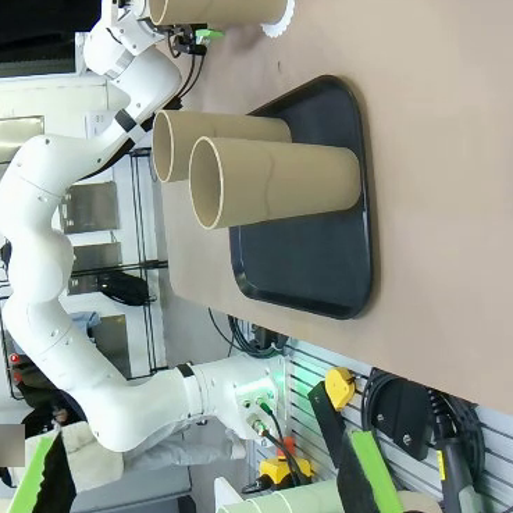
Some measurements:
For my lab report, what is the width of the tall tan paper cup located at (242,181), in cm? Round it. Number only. 7
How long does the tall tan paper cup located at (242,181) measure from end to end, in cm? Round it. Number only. 17
